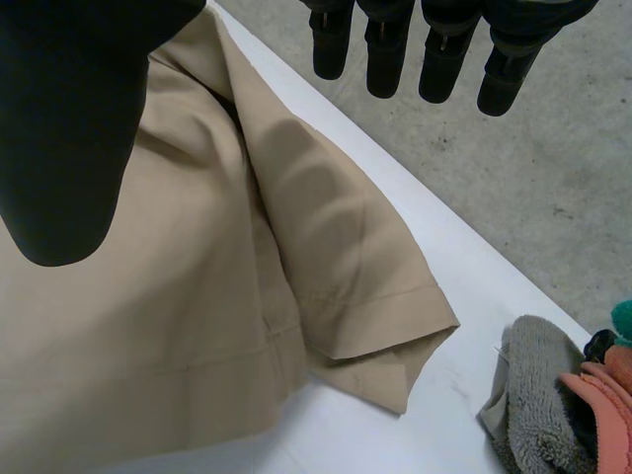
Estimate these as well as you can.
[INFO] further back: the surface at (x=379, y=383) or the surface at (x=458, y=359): The surface at (x=458, y=359).
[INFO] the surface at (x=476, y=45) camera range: 22.9 inches.
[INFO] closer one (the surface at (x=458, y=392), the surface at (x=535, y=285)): The surface at (x=458, y=392).
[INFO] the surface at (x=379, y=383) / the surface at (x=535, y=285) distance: 18.9 inches.
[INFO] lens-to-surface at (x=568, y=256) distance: 23.2 inches.
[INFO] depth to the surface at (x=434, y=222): 23.1 inches.
